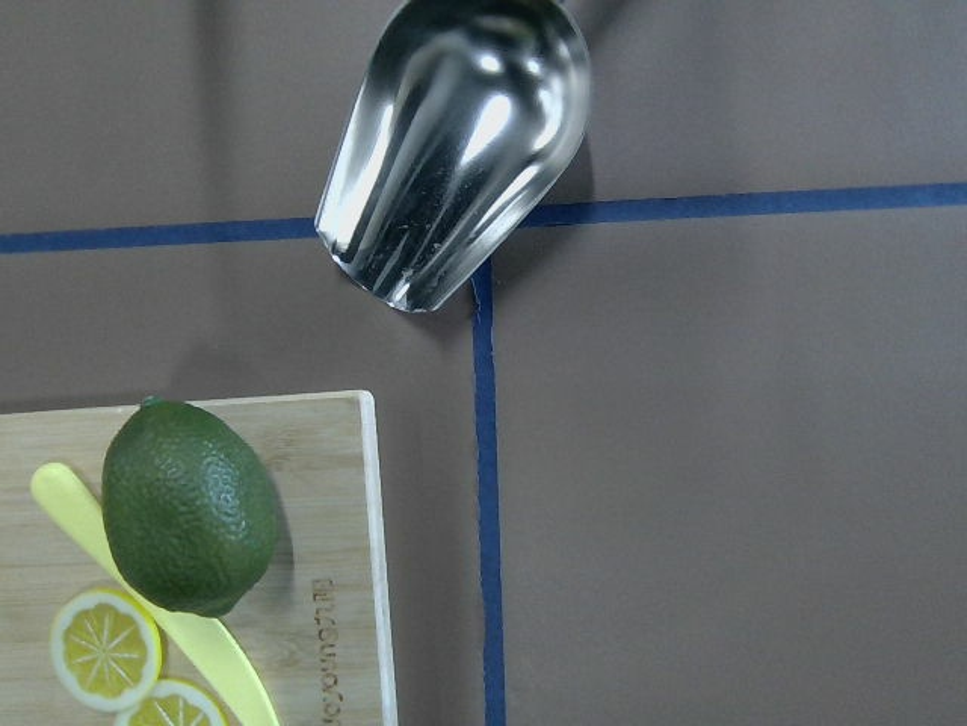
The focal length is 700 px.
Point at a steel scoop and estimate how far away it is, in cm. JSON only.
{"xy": [469, 120], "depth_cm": 31.0}
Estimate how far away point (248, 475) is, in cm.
29.6
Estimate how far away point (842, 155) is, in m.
0.320
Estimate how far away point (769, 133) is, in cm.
32.3
